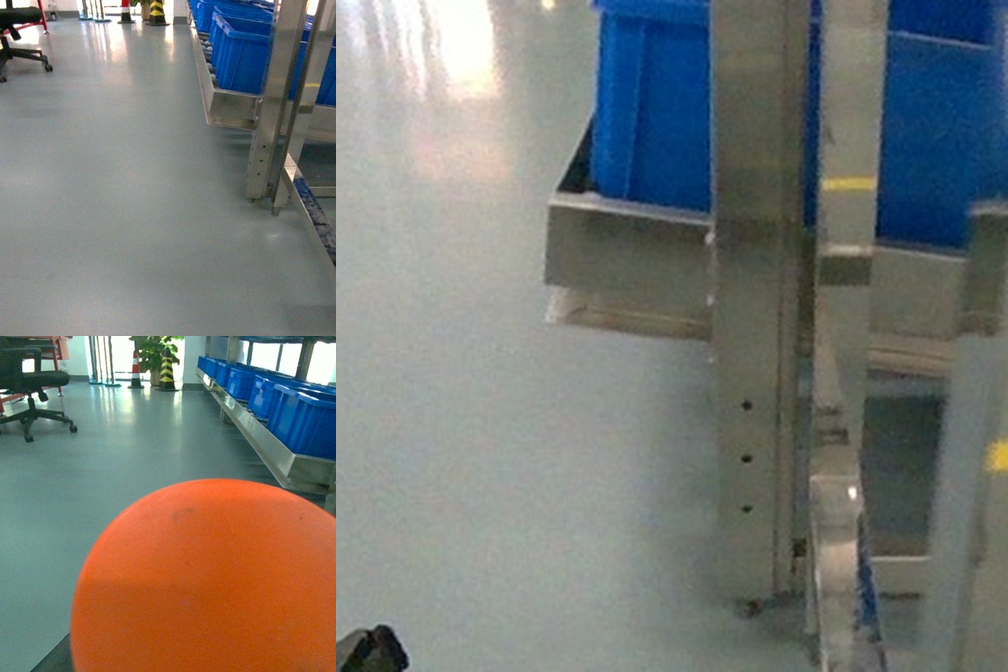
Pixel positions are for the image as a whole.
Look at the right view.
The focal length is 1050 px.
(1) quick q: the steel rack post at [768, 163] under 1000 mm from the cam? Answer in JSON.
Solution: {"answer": true}
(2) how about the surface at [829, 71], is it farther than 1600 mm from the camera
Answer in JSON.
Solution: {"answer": false}
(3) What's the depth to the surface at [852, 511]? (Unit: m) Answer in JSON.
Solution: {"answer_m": 0.740}
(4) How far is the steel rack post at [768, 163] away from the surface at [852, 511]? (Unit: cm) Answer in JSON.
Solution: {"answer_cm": 25.2}
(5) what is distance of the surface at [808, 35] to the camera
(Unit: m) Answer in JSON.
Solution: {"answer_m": 0.704}
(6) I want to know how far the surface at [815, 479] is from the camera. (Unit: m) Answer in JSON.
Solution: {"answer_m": 0.770}
